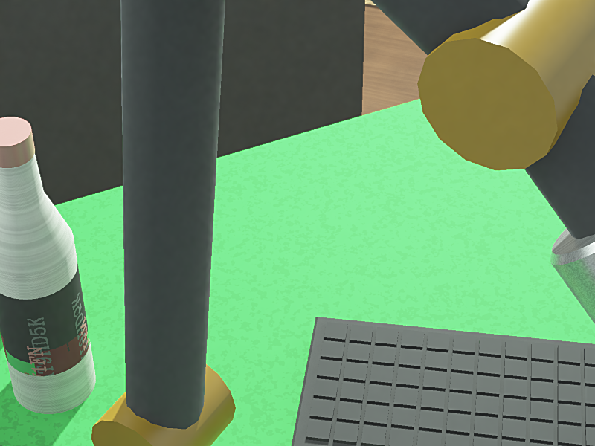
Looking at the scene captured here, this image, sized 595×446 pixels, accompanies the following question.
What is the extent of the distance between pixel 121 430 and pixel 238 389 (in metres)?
0.22

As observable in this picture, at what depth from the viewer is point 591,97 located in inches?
20.50

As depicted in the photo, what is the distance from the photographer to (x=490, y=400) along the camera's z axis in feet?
3.09

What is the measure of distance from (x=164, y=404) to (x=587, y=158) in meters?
0.32

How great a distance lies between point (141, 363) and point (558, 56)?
32.3cm

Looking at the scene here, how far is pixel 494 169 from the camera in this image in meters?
0.53

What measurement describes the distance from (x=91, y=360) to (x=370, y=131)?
1.214ft

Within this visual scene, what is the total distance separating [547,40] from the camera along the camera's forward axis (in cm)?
50.6

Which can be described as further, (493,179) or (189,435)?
(493,179)

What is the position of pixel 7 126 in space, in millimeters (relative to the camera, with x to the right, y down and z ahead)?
(-180, -60, 832)

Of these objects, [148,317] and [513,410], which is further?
[513,410]

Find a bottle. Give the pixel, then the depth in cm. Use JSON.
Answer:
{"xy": [39, 286], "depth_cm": 87.7}

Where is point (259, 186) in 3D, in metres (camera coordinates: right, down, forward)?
(-0.033, -0.031, 1.147)

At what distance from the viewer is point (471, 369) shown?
0.96 metres

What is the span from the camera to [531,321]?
1.02m

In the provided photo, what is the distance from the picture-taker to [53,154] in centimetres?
150.6

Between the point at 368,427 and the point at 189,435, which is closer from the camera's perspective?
the point at 189,435

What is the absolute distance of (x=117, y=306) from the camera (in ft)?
3.41
